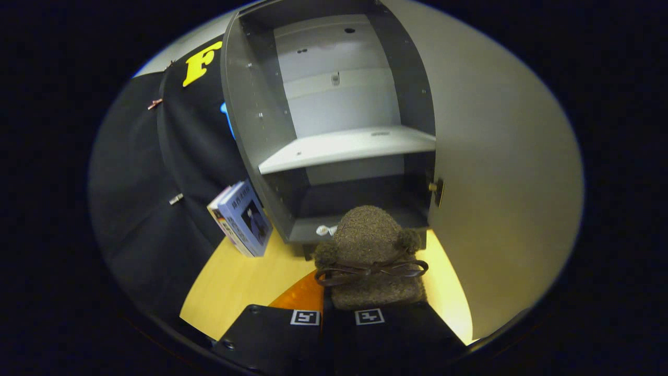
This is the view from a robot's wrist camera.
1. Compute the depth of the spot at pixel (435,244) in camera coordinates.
39.2 centimetres.
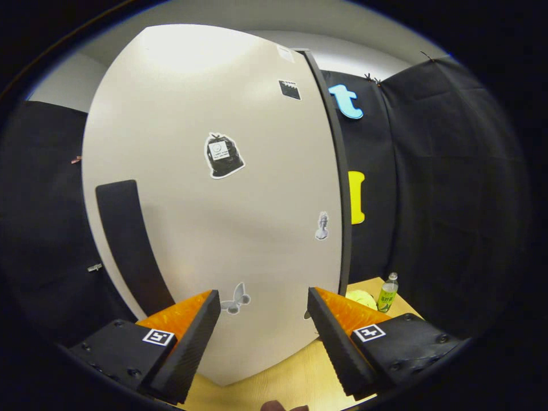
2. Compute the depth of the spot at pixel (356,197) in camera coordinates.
84.5 centimetres.
